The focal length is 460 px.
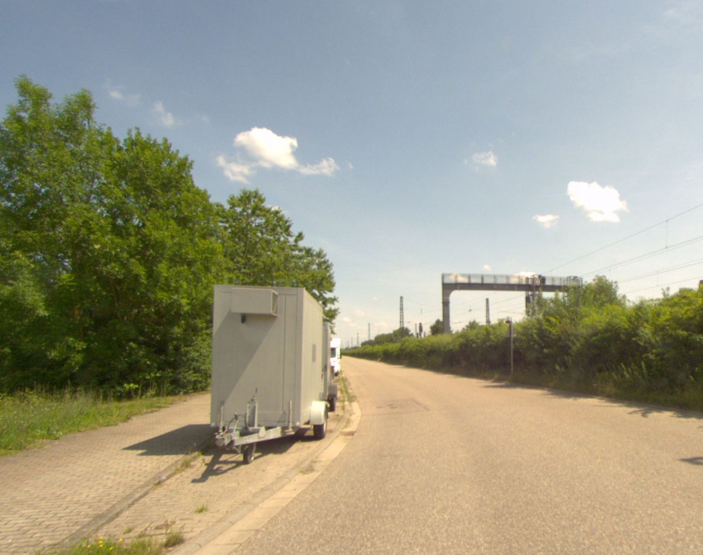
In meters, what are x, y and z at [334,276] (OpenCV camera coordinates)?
(-0.69, 0.03, 28.05)

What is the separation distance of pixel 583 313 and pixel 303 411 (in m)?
13.0

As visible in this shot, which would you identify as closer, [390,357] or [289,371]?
[289,371]

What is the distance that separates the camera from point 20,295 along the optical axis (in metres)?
14.2

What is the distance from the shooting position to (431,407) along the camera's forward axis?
1323cm

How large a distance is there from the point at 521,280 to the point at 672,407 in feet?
133

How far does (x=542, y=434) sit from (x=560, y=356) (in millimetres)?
9476

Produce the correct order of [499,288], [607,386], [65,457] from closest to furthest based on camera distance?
[65,457] → [607,386] → [499,288]

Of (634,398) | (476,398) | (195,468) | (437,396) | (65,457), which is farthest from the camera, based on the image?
(437,396)

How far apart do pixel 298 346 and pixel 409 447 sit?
265cm

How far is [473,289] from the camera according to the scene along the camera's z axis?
4701cm

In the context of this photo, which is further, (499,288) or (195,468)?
(499,288)

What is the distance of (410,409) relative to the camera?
13.3 meters

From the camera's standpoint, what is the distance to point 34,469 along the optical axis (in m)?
7.51

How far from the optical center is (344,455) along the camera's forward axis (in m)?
7.78

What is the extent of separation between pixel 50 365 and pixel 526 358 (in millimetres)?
17217

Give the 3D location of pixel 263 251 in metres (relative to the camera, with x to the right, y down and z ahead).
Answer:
(-4.46, -1.29, 28.30)

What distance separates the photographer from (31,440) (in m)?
9.21

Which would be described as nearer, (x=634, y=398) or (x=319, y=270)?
(x=634, y=398)

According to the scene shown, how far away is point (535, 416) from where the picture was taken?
10152 mm

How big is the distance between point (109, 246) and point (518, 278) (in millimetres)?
40281

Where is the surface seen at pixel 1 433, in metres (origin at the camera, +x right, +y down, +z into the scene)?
(-5.49, 2.62, 8.82)

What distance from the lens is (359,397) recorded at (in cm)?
1792
